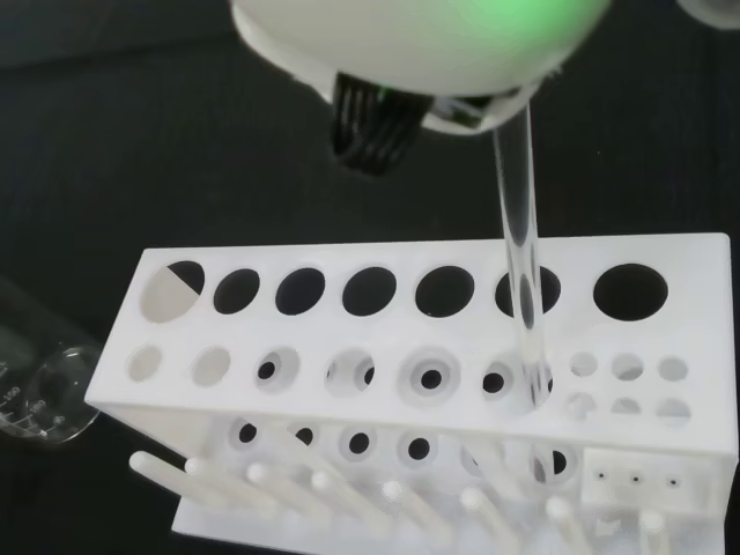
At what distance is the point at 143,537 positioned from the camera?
344mm

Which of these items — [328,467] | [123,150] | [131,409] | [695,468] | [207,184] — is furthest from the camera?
[123,150]

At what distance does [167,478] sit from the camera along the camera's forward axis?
28.9cm

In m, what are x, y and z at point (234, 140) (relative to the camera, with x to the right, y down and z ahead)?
(-0.094, -0.093, 0.477)

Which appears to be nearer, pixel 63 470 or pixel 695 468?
pixel 695 468

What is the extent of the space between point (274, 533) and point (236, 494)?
0.030 meters

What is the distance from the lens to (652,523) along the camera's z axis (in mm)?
206

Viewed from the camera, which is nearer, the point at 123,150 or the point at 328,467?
the point at 328,467

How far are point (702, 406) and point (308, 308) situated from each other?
161 millimetres

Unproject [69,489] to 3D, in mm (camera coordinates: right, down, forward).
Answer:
(-158, 111, 373)

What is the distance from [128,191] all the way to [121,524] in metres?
0.230

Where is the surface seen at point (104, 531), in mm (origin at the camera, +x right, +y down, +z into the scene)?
(-133, 125, 352)

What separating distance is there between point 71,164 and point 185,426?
28.5 centimetres

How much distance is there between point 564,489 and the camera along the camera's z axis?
11.12 inches

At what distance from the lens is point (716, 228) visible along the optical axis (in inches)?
12.92

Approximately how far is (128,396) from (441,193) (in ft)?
0.658

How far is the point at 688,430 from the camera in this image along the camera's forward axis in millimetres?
199

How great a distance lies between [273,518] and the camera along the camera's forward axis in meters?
0.320

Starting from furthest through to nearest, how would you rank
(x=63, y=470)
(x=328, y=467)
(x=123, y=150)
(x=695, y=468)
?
(x=123, y=150) > (x=63, y=470) > (x=328, y=467) > (x=695, y=468)

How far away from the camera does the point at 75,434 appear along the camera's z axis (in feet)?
1.274

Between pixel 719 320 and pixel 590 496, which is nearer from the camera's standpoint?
pixel 719 320

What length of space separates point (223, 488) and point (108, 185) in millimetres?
283

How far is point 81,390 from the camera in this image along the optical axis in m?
0.379
